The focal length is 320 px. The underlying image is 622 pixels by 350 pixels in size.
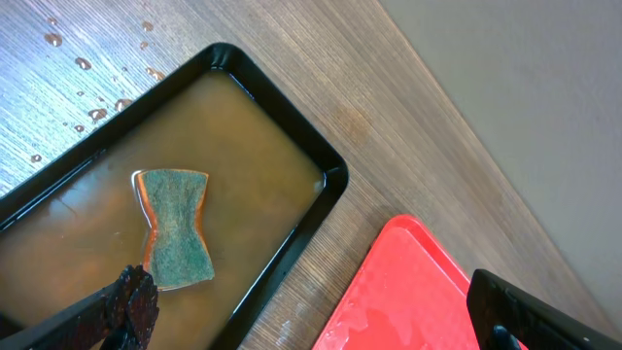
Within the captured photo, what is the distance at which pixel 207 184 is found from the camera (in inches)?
11.32

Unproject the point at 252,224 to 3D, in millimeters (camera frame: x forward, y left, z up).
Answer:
(302, 57, -46)

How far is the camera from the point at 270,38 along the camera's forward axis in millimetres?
360

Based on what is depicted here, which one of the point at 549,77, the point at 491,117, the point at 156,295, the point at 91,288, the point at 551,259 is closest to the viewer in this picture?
the point at 156,295

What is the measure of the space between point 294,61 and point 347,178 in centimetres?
15.6

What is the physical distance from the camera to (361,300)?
1.150 ft

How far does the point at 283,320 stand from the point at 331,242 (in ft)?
0.310

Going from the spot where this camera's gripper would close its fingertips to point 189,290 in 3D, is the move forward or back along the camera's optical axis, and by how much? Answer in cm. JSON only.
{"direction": "forward", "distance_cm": 16.8}

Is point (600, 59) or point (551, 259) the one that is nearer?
point (600, 59)

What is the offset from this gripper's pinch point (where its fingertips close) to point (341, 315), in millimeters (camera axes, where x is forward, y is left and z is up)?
(239, -33, -114)

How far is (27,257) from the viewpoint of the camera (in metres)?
0.217

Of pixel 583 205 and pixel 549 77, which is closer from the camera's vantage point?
pixel 549 77

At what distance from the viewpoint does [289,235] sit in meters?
0.318

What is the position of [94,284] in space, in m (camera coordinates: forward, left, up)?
(0.232, 0.161, -0.081)

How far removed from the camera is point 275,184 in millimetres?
322

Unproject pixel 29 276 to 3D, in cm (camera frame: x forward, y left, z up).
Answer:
(21.5, 19.4, -6.9)

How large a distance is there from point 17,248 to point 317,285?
0.247 metres

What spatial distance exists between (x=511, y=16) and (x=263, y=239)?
0.401m

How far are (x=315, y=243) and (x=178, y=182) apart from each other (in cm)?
15.6

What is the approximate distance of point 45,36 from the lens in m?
0.250

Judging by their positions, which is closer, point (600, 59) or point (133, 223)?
point (133, 223)

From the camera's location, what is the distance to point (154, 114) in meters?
0.276

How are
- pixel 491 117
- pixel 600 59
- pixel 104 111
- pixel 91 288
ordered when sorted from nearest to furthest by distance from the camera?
pixel 91 288 → pixel 104 111 → pixel 600 59 → pixel 491 117

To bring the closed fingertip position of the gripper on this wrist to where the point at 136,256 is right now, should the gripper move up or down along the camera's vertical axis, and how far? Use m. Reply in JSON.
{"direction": "down", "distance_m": 0.030}

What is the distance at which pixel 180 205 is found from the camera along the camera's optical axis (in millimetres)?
252

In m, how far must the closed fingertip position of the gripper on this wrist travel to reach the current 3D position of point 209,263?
0.182

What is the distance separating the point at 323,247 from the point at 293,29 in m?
0.259
